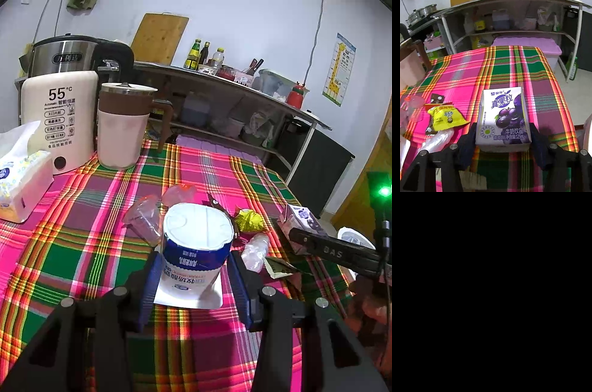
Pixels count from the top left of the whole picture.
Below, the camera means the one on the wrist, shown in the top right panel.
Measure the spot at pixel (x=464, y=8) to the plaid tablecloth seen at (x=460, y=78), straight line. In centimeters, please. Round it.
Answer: 100 cm.
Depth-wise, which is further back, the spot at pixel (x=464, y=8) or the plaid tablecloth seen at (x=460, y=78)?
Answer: The spot at pixel (x=464, y=8).
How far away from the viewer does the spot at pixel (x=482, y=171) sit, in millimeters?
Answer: 103 mm.
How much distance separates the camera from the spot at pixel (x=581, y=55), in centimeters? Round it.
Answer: 83 cm.
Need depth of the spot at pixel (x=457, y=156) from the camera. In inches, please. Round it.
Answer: 3 in.
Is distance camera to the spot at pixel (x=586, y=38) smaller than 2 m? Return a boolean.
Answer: True
